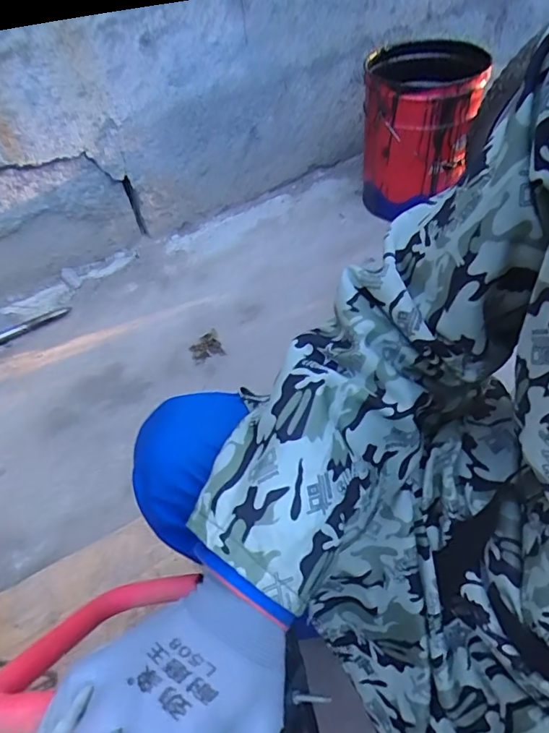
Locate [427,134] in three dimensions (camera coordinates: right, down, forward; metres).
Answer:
(0.355, -0.538, 1.169)

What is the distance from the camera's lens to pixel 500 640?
14.08 inches

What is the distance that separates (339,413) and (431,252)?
0.416 ft

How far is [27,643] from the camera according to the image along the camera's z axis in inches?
28.83

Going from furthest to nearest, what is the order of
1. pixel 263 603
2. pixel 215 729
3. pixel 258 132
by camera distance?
1. pixel 258 132
2. pixel 263 603
3. pixel 215 729

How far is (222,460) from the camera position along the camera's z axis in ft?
1.26

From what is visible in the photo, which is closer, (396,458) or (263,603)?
(263,603)

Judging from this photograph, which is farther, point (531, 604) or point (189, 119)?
point (189, 119)

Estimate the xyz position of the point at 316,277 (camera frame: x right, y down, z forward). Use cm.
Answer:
(10.3, -21.9, 124.2)

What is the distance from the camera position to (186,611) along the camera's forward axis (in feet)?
1.06

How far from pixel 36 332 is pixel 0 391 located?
17.1cm

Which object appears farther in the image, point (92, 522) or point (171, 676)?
point (92, 522)

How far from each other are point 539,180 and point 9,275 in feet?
4.08

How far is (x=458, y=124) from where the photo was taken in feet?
3.82

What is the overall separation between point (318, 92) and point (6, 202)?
2.906ft

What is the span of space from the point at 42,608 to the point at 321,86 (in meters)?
1.42

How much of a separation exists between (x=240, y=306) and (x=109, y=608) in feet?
2.66

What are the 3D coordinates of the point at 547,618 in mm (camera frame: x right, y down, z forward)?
(186, 172, 343)

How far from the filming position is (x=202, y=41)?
1.23 metres

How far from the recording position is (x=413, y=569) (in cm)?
41.6

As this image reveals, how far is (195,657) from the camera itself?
29.5 cm

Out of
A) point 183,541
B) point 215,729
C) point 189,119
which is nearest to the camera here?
point 215,729

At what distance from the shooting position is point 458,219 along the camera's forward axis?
31.0 centimetres
